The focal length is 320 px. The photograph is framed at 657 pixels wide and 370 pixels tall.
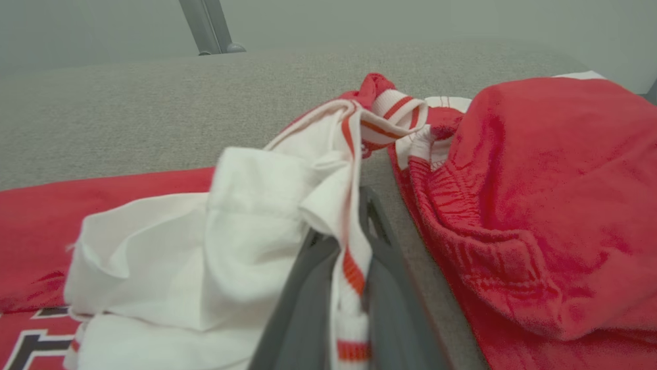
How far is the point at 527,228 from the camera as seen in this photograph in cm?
12.7

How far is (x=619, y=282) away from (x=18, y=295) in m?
0.250

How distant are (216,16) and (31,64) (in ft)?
1.433

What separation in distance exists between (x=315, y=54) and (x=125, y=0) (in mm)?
497

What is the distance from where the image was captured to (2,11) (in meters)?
0.599

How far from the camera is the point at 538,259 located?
10.2 centimetres

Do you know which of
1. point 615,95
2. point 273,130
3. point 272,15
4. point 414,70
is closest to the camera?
point 615,95

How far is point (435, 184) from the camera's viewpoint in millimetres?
157

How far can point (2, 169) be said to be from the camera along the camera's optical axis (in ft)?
0.764

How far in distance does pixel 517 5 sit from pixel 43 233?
29.31 inches

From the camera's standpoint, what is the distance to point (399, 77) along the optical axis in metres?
0.280

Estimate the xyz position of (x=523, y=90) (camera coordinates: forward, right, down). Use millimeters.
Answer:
(174, 108, -52)

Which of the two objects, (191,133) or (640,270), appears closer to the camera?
(640,270)

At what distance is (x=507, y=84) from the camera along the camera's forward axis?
181 millimetres

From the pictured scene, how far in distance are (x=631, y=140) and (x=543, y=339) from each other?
10.1 cm

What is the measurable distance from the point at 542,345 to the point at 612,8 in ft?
2.495

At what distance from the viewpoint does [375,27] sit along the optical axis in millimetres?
624

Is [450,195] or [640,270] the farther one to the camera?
[450,195]

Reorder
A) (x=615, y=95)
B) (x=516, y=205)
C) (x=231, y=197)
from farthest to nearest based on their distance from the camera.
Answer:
(x=615, y=95) > (x=516, y=205) > (x=231, y=197)

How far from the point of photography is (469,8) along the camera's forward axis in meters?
0.589

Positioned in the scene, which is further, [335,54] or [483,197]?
[335,54]

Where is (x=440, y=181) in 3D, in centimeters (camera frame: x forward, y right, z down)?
(15.6, 5.4, -0.2)

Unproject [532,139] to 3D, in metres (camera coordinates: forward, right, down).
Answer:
(0.151, 0.097, -0.022)
